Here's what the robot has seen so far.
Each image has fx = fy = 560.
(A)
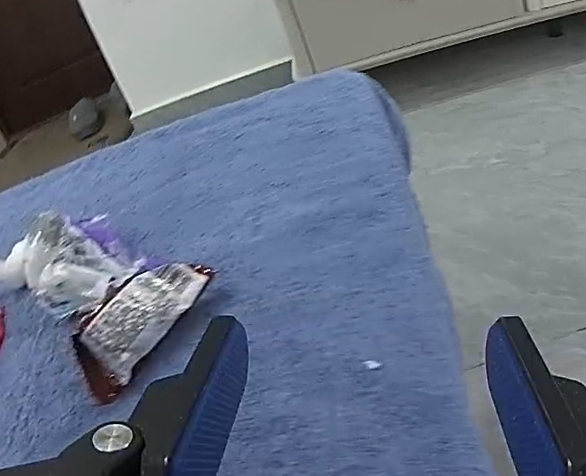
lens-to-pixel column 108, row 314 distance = 320 mm
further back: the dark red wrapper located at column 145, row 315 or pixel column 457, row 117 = pixel column 457, row 117
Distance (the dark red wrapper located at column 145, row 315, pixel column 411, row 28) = 1201 mm
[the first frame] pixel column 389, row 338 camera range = 286 mm
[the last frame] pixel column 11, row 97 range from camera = 2360 mm
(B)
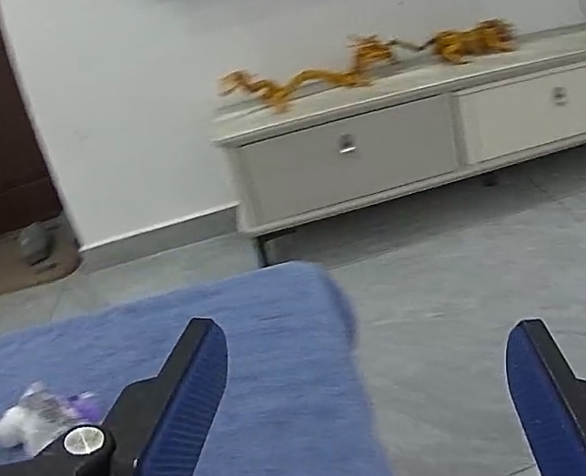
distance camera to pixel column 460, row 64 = 1471 mm
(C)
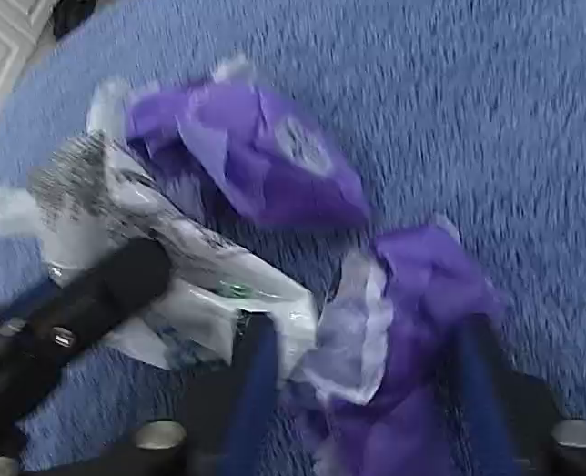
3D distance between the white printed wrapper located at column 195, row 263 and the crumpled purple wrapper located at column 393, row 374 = 65 mm
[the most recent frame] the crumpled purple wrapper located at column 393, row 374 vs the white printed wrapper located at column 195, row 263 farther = the white printed wrapper
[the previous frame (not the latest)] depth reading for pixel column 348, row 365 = 492 mm
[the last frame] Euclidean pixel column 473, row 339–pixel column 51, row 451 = 191 mm
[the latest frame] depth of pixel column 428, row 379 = 120 mm
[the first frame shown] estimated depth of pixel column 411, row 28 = 1313 mm
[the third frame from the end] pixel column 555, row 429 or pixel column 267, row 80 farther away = pixel column 267, row 80
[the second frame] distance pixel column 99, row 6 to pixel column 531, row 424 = 1669 mm
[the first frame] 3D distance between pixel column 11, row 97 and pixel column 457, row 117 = 2085 mm
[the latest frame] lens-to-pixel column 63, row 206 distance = 161 mm
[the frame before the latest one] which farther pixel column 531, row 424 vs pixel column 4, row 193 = pixel column 4, row 193
